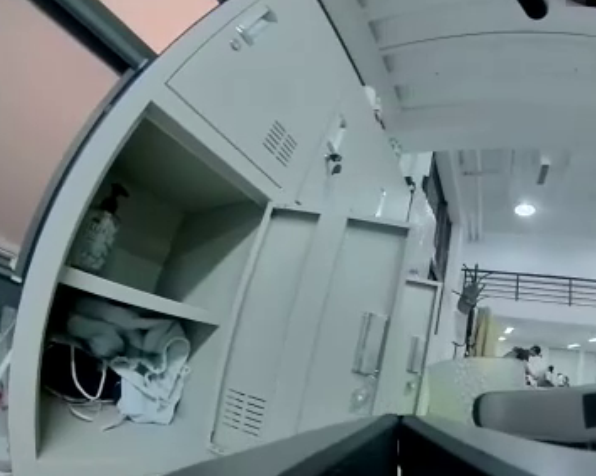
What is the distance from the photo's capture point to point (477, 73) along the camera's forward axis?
127.7cm

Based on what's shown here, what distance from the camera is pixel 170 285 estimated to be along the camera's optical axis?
25.00 inches

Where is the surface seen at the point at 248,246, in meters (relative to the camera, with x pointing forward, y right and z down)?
(0.497, -0.092, 0.014)

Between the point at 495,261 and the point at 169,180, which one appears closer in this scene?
the point at 169,180

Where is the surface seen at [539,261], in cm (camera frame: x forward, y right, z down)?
(446.6, 587.2, 30.6)

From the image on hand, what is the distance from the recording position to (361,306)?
356 mm

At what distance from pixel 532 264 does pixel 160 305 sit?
7.25 metres

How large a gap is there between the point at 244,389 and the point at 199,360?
0.13 m

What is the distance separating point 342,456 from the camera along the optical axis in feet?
0.20

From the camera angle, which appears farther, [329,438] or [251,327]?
[251,327]

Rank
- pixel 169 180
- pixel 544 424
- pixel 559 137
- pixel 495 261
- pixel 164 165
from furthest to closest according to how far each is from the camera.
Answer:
pixel 495 261 → pixel 559 137 → pixel 169 180 → pixel 164 165 → pixel 544 424

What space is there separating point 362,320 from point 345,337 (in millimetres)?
35

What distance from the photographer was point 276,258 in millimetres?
434

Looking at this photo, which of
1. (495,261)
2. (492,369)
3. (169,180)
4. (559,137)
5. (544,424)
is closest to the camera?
(544,424)

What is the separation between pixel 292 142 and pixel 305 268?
0.26 meters

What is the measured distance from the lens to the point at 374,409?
0.28 metres

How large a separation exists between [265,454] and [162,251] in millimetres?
738

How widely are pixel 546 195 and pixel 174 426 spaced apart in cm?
620.9

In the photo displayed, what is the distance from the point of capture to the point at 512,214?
15.213 feet

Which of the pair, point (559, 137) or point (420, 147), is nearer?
point (559, 137)

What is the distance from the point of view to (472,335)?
59.03 inches

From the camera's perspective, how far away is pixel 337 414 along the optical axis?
0.970 feet

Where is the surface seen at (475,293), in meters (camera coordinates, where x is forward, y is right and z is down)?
(1.588, 1.334, 0.390)
